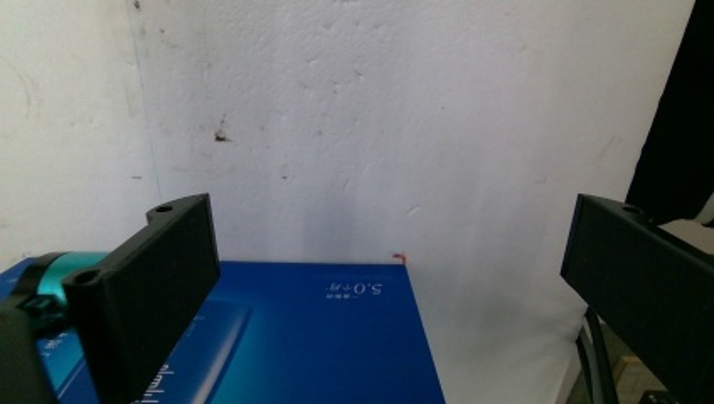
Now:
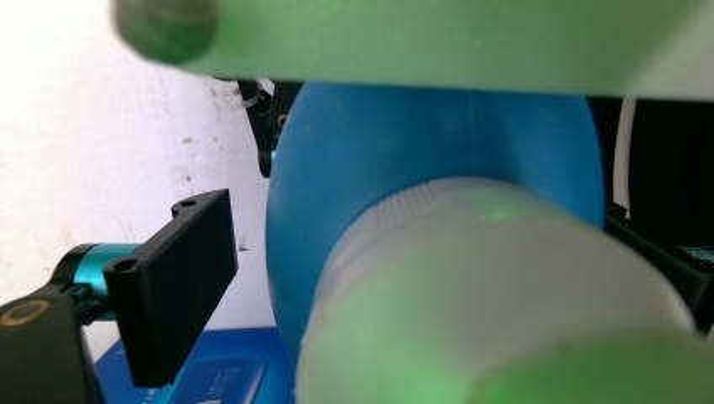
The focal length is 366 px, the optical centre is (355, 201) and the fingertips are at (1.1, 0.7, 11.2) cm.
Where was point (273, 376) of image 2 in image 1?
[258, 329]
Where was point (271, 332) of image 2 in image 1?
[258, 267]
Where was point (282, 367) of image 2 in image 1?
[269, 319]
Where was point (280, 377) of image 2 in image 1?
[271, 333]
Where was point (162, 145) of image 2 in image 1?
out of view
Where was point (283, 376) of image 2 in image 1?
[276, 330]
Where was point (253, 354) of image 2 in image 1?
[230, 297]
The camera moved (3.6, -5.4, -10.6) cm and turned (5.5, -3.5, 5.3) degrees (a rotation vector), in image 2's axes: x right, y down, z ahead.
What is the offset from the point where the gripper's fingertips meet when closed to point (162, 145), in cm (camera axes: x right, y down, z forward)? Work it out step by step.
Match in image 1: out of view, so can't triangulate
Depth by eye ~ 29.6 cm
Right of the camera = (x - centre x) * depth / focal length = (162 - 355) * 29.6 / 366 = -15.6 cm
Down from the camera = (y - centre y) * depth / focal length = (145 - 201) * 29.6 / 366 = -4.5 cm
From the fingertips = (right, down, depth) - fingertips = (-15.6, -4.5, 29.6) - (1.1, 0.7, 11.2) = (-16.7, -5.2, 18.4) cm
Between the fingers? no
